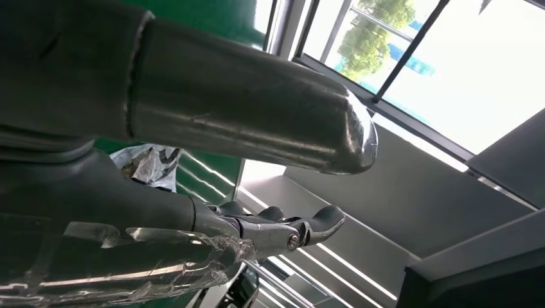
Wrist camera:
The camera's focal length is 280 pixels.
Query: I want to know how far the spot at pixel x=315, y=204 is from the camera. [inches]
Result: approximately 155.3 inches
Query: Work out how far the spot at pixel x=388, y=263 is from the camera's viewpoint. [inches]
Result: approximately 152.2 inches
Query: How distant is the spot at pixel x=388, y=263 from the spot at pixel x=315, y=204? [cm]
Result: approximately 131.0 centimeters
